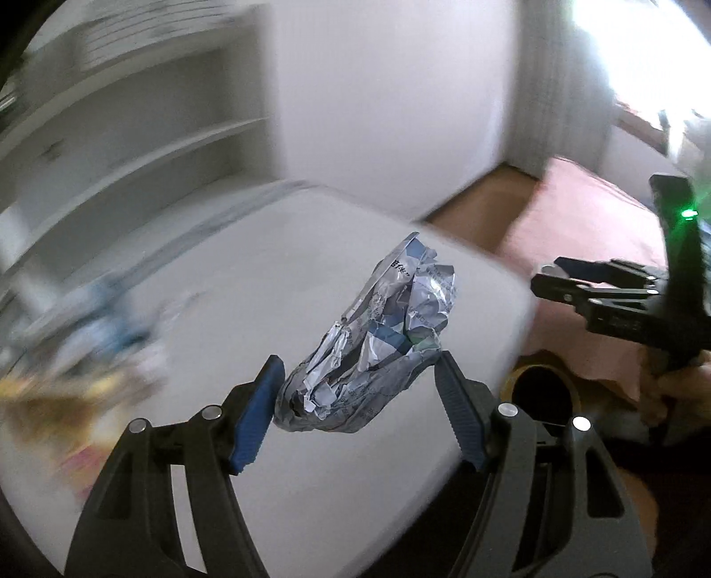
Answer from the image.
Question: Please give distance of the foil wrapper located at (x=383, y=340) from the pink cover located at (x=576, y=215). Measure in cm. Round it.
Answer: 128 cm

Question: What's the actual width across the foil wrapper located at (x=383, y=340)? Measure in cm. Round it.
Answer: 4 cm

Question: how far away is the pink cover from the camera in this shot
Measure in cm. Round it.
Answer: 88 cm

